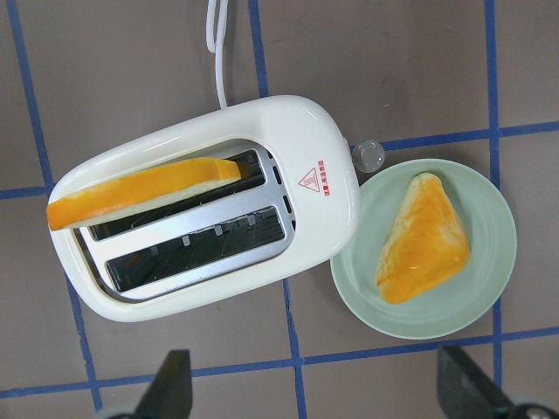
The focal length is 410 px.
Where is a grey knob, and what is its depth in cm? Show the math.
Location: (369, 154)
Opposite edges: (368, 140), (368, 173)
Apparent size = 173 − 140 = 33 px
Physical size ≈ 2.5 cm
Distance = focal length × physical size / apparent size = 410 × 2.5 / 33 = 31.1 cm
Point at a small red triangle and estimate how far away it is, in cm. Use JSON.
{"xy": [309, 179], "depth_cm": 27.8}
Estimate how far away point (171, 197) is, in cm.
24.1
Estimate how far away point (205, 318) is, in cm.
47.1
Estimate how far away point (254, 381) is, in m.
0.485
